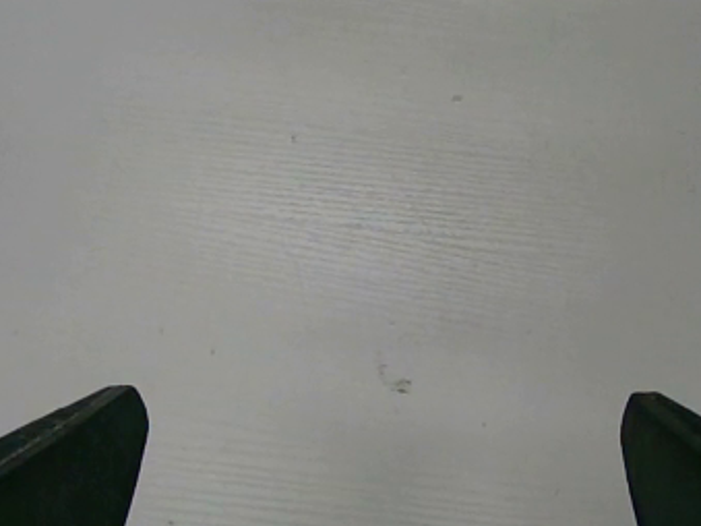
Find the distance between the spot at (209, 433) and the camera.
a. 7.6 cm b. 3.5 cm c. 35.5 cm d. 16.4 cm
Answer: c
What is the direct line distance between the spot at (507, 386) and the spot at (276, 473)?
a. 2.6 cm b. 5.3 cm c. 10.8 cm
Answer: c
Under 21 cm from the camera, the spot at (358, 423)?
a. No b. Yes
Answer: a
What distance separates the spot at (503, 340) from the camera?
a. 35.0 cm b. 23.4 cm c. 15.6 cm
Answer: a
